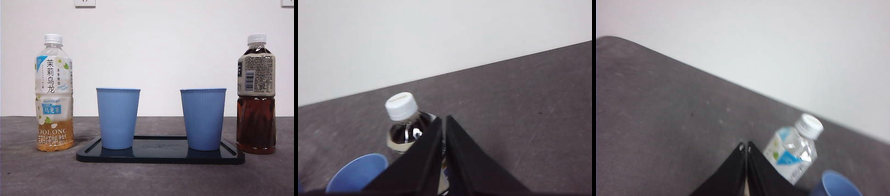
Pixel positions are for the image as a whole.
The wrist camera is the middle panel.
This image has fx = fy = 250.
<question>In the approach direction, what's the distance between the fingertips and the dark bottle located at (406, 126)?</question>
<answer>about 0.115m</answer>
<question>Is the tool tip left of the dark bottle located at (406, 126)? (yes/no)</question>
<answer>no</answer>
